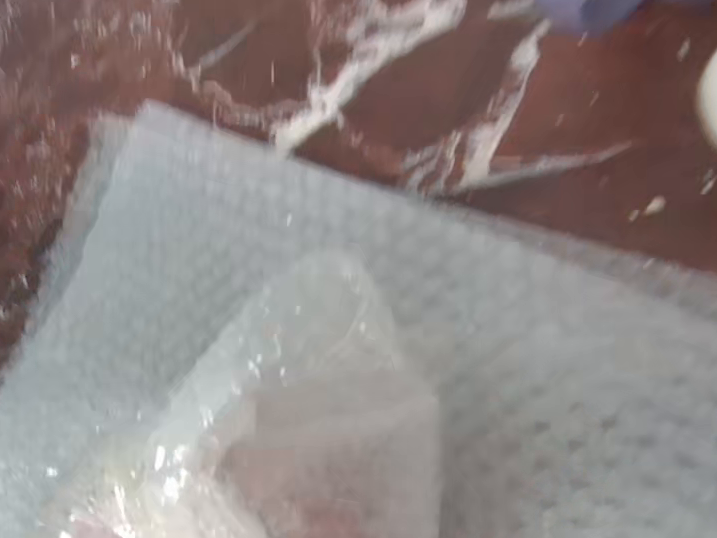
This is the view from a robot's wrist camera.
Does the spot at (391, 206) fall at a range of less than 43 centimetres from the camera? Yes.
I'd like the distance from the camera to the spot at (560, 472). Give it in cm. 22.0
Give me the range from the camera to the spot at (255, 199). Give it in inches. 11.9
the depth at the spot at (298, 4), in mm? 328
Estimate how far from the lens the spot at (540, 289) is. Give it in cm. 24.2
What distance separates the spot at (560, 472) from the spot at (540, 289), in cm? 5.7
